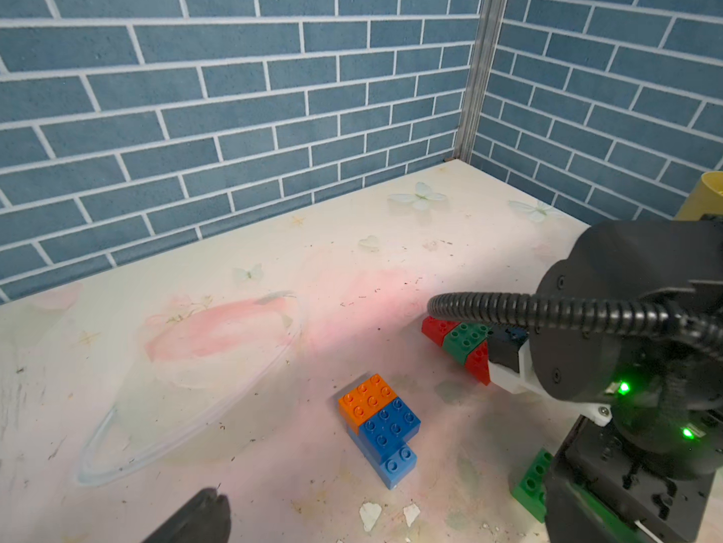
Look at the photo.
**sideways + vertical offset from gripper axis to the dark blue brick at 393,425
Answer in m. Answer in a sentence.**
To line the gripper up with the dark blue brick at 393,425 in its own frame, it should move 0.006 metres to the right and 0.138 metres down.

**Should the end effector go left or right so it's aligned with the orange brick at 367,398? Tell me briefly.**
Left for the orange brick at 367,398.

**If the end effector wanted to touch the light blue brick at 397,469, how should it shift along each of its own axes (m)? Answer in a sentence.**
Move the gripper 0.009 metres to the right, 0.158 metres down and 0.129 metres forward.

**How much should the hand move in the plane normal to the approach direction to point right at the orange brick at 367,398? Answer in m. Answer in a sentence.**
In the tool frame, pointing the fingers straight at the orange brick at 367,398 calls for a shift of 0.018 metres to the left and 0.132 metres down.

